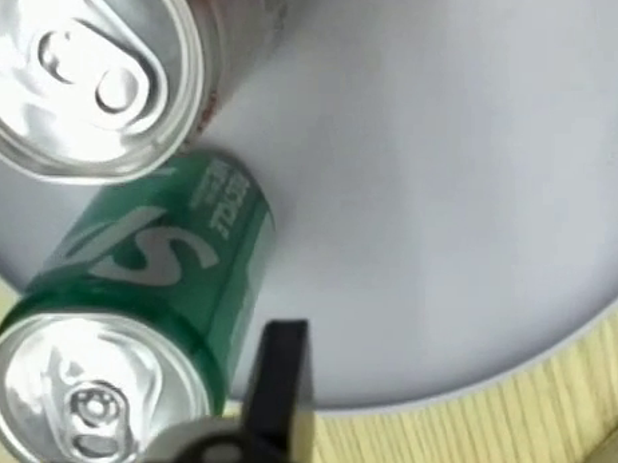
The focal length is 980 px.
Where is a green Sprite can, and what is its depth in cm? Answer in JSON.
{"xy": [123, 325], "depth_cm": 21.8}
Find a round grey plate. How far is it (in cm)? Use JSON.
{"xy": [480, 129], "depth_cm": 30.6}
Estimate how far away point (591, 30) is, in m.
0.292
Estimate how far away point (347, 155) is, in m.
0.311
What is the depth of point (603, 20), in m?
0.291
